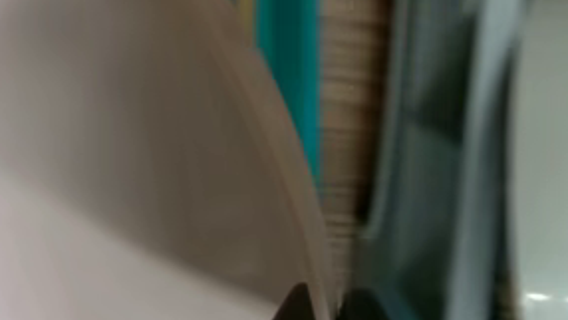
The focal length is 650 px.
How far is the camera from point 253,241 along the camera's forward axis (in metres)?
0.111

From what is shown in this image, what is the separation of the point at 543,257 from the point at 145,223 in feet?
0.252

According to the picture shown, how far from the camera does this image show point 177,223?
11.8cm

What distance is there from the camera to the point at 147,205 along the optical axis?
119 mm

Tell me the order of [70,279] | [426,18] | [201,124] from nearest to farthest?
[201,124] < [70,279] < [426,18]

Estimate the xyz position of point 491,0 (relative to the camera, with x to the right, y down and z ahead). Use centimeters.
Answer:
(4.6, -3.5, 13.6)

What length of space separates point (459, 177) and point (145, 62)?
79mm

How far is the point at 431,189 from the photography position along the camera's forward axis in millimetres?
190

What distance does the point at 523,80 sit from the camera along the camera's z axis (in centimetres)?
13.0

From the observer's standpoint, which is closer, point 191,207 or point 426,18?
point 191,207

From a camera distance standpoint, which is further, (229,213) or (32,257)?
(32,257)

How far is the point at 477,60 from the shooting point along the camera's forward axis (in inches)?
5.54

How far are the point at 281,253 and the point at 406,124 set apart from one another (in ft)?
0.324

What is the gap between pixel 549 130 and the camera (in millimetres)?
126

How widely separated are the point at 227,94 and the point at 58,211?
0.149 ft

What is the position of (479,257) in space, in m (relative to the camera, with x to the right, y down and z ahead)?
(0.046, 0.023, 0.152)

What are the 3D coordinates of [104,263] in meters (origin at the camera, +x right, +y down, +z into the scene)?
(-0.033, 0.019, 0.127)

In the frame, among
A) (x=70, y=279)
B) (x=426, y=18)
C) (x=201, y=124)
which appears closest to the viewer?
(x=201, y=124)

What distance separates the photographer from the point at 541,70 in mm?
129

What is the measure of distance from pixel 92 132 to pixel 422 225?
0.110 metres

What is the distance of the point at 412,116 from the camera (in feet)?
0.632

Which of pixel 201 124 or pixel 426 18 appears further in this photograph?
pixel 426 18

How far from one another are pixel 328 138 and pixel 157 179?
136 mm
